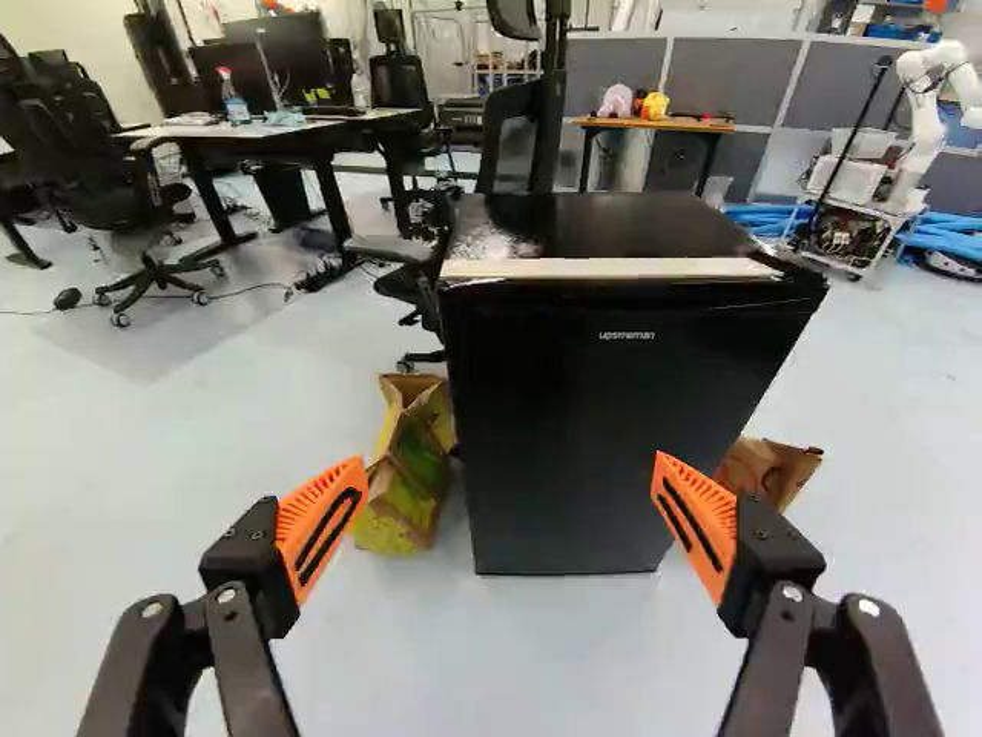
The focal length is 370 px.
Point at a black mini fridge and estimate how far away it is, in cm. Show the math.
Pixel: (622, 356)
Edges: (451, 383), (767, 383)
Span in pixels = 767 − 451 = 316 px
Real span ≈ 44.3 cm
Distance = focal length × real span ÷ span in pixels = 370 × 44.3 ÷ 316 = 51.9 cm
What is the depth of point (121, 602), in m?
0.856
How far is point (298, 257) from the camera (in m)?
2.460
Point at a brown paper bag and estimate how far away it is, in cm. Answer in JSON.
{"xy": [761, 467], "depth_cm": 88.0}
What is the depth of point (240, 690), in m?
0.081
